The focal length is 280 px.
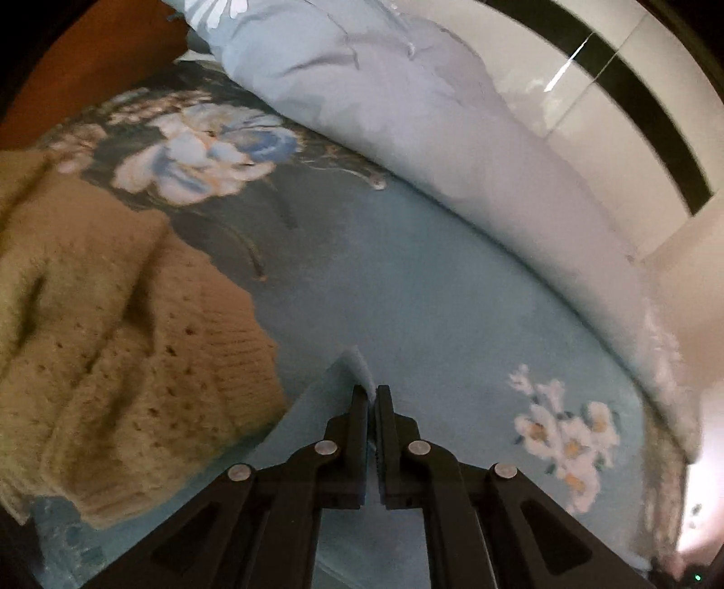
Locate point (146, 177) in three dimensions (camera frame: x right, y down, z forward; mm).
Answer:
(-213, -137, 184)

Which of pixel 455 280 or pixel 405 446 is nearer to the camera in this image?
pixel 405 446

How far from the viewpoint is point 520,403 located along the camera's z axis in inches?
9.71

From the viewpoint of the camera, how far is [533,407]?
251mm

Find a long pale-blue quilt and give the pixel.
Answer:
(429, 113)

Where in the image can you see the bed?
(452, 326)

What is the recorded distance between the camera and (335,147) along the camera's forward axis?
32.8 cm

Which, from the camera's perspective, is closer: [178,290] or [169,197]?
[178,290]

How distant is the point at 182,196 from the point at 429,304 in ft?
0.822

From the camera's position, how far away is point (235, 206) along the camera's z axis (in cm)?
21.5

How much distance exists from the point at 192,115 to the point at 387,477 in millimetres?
448

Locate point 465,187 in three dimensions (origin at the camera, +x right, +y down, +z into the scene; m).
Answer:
(0.129, -0.169, 0.316)

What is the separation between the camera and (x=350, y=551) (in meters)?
0.121

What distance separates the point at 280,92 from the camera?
10.19 inches

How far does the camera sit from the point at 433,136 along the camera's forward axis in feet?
1.129

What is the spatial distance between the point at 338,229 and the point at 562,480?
367 millimetres

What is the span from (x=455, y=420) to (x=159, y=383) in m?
0.201

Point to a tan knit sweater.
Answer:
[113,353]

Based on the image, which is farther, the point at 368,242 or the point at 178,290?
the point at 368,242

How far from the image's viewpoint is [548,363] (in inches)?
11.86
